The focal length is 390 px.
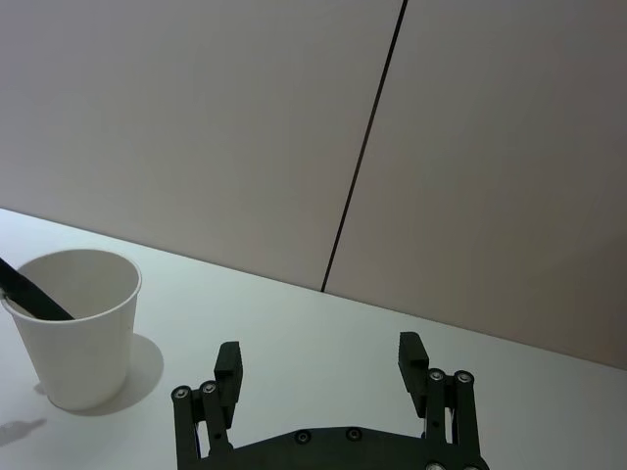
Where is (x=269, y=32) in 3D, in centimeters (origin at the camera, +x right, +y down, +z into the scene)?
(-4.0, -19.6, 37.1)

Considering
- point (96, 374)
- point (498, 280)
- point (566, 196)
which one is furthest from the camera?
point (498, 280)

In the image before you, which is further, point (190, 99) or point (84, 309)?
point (190, 99)

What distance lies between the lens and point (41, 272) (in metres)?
0.292

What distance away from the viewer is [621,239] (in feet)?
1.363

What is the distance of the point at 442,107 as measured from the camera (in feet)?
1.245

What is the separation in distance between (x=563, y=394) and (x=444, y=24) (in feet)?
1.420

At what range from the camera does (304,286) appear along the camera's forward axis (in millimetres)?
511

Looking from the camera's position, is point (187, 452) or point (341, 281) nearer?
point (187, 452)

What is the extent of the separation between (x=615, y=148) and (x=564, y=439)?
0.998 feet

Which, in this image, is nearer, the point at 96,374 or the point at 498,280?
the point at 96,374

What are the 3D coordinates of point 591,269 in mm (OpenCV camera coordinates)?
(321, 39, 438)

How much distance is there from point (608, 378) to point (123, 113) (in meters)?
0.677

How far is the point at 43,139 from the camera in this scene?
46.4 centimetres

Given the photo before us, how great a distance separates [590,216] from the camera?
409mm

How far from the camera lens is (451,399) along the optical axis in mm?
146

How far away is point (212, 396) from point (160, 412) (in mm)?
230

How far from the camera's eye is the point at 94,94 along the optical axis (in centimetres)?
42.8

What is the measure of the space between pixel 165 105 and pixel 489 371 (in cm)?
48.5

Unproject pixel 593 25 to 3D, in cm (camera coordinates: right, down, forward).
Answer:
(24.3, -18.0, 32.9)

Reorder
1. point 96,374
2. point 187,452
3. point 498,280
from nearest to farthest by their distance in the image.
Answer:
1. point 187,452
2. point 96,374
3. point 498,280

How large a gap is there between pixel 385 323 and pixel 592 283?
0.802 feet

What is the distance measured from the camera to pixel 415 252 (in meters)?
0.463
